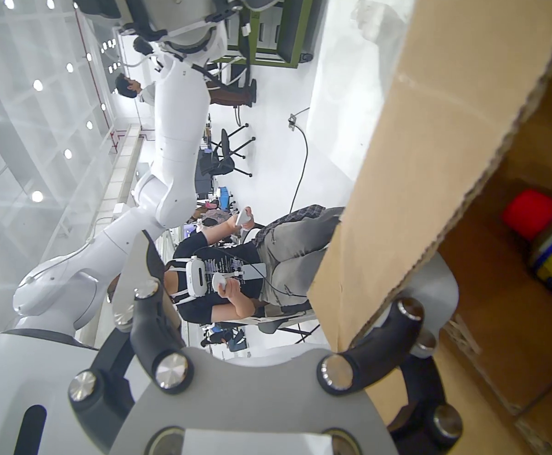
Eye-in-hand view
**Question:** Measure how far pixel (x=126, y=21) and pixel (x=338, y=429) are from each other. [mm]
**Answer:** Just about 257 mm.

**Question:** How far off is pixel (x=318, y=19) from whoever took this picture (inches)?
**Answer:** Roughly 51.0 in.

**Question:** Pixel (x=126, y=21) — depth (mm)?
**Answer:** 143 mm.

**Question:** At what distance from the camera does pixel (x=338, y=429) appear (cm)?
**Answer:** The camera is 4.9 cm from pixel (x=338, y=429).

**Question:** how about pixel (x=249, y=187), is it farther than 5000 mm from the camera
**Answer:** No

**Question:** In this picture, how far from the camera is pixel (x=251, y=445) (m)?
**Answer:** About 0.045 m.

